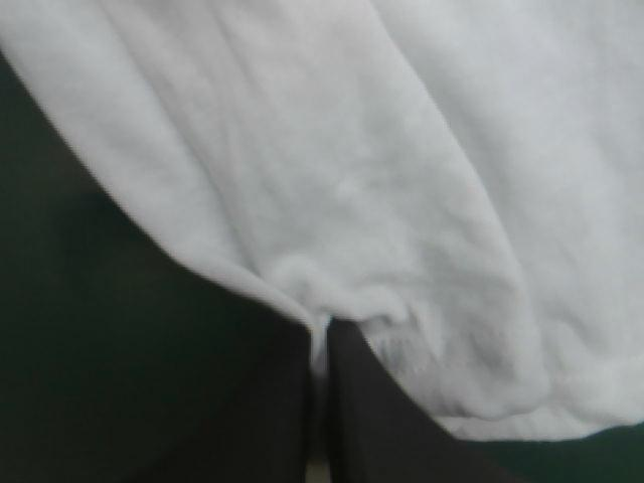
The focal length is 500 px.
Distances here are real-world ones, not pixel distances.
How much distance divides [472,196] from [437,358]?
0.129 feet

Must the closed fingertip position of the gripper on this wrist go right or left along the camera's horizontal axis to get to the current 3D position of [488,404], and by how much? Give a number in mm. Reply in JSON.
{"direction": "right", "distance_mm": 37}

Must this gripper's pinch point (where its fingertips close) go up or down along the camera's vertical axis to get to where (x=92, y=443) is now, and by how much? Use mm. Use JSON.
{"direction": "down", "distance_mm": 25}

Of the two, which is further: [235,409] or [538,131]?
[538,131]

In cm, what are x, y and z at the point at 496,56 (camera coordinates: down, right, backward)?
(-3.2, 3.6, -10.0)

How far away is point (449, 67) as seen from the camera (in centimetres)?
9.9

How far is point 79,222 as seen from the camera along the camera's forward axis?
106 mm

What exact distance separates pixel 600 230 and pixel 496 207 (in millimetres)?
24

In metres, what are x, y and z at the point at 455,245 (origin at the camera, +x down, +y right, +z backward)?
(0.006, 0.030, -0.108)

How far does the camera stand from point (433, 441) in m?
0.07

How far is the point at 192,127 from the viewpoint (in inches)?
4.08

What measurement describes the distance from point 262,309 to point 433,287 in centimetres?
4.0

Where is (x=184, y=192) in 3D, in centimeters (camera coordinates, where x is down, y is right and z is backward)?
(-0.5, -2.8, -10.6)

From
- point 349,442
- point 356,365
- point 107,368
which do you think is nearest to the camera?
point 349,442

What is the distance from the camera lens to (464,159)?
10.4 cm

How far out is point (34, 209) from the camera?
0.10 metres

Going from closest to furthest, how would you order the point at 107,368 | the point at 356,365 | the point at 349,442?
1. the point at 349,442
2. the point at 356,365
3. the point at 107,368

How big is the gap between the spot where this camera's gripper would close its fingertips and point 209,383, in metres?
0.03

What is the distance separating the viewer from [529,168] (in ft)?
0.34

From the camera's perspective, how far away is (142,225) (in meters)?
0.10

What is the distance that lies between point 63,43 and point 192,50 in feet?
0.08

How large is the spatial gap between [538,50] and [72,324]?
0.382 feet

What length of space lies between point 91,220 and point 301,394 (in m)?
0.06

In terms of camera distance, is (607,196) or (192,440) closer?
(192,440)

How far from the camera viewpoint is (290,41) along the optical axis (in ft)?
0.32

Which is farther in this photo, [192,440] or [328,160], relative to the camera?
[328,160]

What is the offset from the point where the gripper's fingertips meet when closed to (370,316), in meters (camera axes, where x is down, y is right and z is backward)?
(-0.009, 0.010, 0.009)
